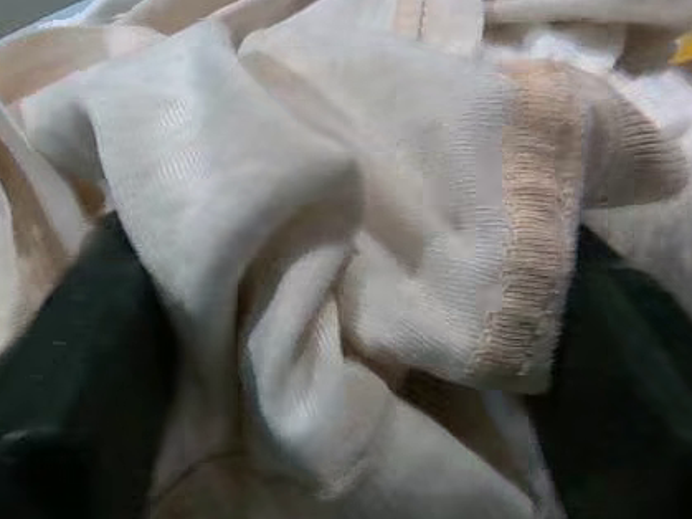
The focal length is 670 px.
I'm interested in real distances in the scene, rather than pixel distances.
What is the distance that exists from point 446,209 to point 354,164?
1.2 cm

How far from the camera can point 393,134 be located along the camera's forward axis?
0.275 feet

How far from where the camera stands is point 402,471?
7.8 centimetres

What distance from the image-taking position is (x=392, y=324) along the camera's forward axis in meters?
0.076

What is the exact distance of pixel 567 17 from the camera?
13.3 centimetres

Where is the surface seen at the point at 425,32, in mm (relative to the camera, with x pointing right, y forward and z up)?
(15, 123, 42)

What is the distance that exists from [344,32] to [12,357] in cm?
6.6

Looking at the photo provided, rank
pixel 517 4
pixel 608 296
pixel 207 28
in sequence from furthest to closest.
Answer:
pixel 517 4 > pixel 207 28 > pixel 608 296

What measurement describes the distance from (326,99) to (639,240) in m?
0.055

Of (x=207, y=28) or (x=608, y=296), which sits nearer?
(x=608, y=296)

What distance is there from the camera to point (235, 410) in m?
0.082

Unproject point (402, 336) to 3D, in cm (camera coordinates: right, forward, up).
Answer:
(0.6, 7.5, -0.8)

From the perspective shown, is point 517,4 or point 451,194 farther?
point 517,4

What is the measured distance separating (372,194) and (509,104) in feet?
0.062

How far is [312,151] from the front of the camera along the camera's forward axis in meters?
0.076

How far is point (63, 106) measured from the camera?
0.090 meters

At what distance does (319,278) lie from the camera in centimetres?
7.7

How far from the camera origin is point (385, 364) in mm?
79

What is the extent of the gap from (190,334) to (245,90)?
3.1 cm

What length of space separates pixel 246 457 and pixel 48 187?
0.048 meters

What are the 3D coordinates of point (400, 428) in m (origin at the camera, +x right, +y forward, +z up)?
(0.006, 0.078, -0.019)

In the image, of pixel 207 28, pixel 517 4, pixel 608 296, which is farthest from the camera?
pixel 517 4
